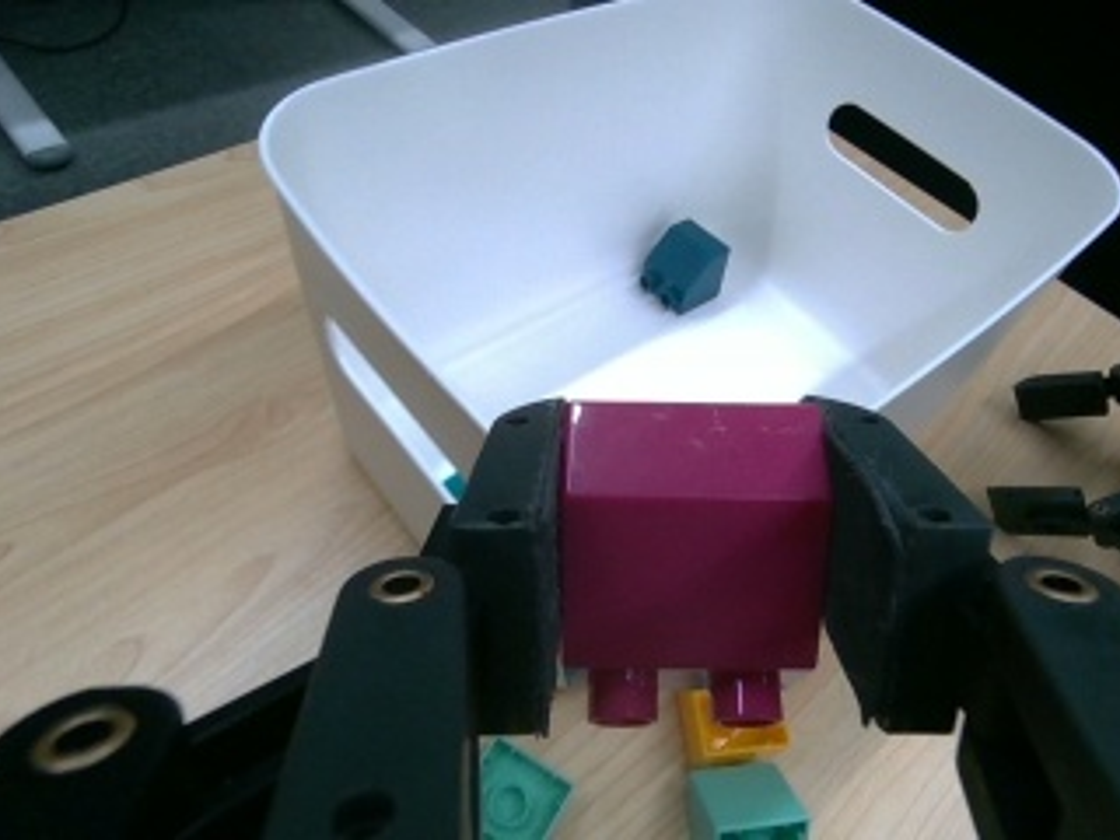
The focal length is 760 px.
Reading the image line by line, starting at the top like a page of text, which of the magenta block at (698, 533) or the dark teal block at (680, 264) comes later? the magenta block
Is it correct to say that the magenta block at (698, 533) sits farther from the camera than the dark teal block at (680, 264)? no
If the picture loses rows of pixels from its top, does the magenta block at (698, 533) outlast the dark teal block at (680, 264)? yes
